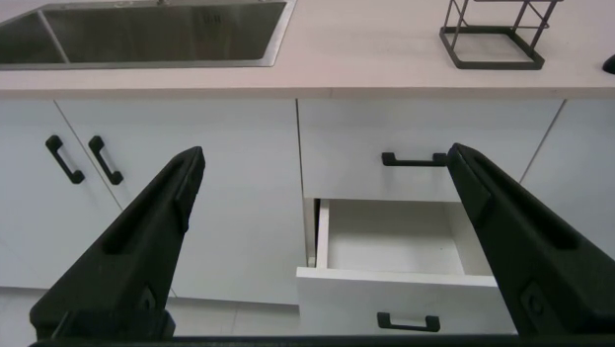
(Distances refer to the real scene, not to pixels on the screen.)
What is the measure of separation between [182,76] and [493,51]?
48.7cm

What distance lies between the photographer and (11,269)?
888 millimetres

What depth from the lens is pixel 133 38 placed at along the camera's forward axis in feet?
2.894

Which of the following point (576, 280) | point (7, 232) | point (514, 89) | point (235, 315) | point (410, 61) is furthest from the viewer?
point (235, 315)

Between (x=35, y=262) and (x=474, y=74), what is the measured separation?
1.106m

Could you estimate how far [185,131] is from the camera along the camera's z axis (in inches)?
21.00

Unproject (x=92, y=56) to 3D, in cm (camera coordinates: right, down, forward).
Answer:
(-61.4, -33.2, 92.4)

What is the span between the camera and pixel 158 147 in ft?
1.840

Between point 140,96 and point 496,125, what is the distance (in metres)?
0.530

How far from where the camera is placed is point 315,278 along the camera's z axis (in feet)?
1.636

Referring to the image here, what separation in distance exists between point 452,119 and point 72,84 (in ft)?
1.888

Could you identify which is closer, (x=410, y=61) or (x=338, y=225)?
(x=410, y=61)

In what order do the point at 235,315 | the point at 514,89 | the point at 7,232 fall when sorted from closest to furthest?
the point at 514,89 < the point at 7,232 < the point at 235,315

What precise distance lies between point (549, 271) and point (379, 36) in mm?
597

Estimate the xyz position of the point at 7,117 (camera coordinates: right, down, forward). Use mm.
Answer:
(-503, -94, 543)

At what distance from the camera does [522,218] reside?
0.299 ft

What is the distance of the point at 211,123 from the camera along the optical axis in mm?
519

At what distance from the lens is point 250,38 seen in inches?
33.50

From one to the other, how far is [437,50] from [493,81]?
0.122 meters

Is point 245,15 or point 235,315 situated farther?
point 235,315

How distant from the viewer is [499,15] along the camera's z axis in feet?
2.246

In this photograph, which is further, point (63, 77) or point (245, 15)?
point (245, 15)

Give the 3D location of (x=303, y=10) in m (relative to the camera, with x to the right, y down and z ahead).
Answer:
(-0.010, -0.377, 0.758)
